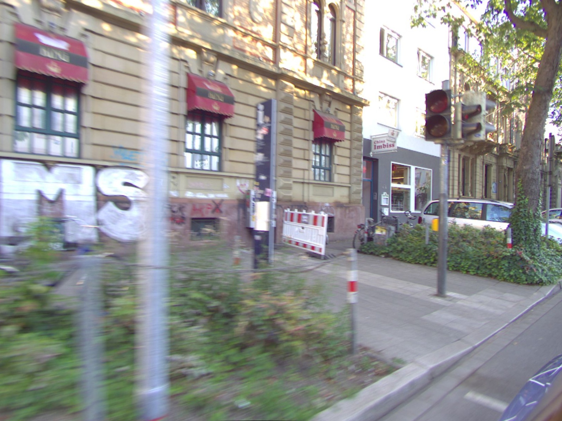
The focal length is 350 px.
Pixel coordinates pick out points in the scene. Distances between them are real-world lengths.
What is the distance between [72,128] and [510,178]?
29.2 meters

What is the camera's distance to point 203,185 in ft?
29.3

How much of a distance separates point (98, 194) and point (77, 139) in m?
1.17

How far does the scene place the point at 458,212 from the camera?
1212 cm

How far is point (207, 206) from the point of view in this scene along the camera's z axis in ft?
29.3

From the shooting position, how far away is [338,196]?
12.7 m

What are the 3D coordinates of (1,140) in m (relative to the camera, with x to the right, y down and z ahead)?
(-5.04, -1.21, 5.98)

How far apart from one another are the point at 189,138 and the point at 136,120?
4.60 feet

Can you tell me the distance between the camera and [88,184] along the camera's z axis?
23.0 feet

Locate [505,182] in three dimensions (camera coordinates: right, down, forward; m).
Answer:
(15.64, -1.92, 25.34)

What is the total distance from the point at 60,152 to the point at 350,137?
973cm

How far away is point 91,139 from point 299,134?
20.9ft

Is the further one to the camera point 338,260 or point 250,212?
point 250,212

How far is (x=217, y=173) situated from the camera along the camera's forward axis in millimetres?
9141

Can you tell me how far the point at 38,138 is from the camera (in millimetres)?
6452

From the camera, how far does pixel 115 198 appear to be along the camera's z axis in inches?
288

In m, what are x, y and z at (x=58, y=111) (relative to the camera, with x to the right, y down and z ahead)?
(-4.45, -1.91, 6.70)

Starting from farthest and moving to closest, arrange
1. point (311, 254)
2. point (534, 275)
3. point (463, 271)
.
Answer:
point (311, 254) → point (463, 271) → point (534, 275)

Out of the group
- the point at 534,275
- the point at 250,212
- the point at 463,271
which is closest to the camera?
the point at 534,275

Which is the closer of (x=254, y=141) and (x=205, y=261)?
(x=205, y=261)

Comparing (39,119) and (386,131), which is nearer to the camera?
(39,119)

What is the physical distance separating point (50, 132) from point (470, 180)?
21.9 metres

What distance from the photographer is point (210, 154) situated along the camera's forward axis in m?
9.18
